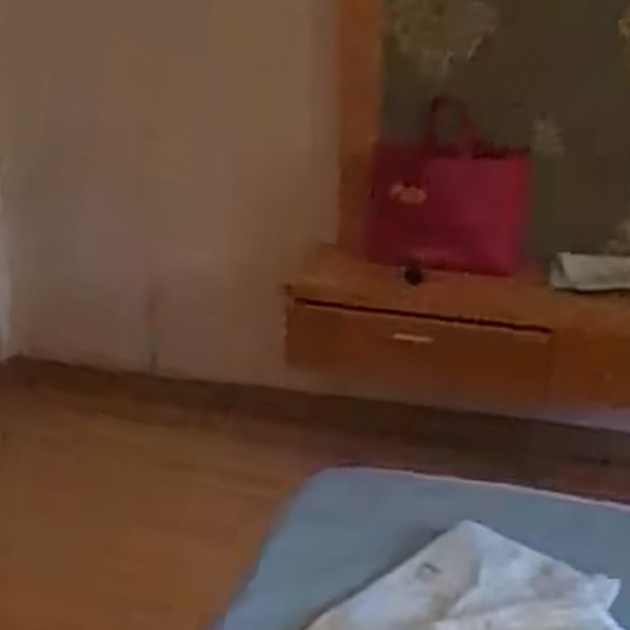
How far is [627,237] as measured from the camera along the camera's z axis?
2.323 metres

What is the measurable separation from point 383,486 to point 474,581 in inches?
10.00

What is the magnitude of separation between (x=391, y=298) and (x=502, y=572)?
1.126 meters

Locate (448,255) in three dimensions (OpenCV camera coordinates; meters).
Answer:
(0.290, -0.129, 2.337)

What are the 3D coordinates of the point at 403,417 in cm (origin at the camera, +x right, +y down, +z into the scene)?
(23.6, 27.2, 284.1)

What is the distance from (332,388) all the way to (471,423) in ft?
1.293

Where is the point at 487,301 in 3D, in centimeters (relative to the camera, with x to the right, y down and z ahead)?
(39.7, -3.0, 245.9)

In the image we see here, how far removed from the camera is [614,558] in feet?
4.521

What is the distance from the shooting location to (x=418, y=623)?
1.141m

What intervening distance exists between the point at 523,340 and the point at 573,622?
47.35 inches

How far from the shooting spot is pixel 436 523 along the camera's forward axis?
4.644 ft

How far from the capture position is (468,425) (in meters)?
2.685

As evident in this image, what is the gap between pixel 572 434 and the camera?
2.693 meters

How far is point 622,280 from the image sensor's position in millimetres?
2338

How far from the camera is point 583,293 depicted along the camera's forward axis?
7.787 ft

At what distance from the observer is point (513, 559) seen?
1.289 m
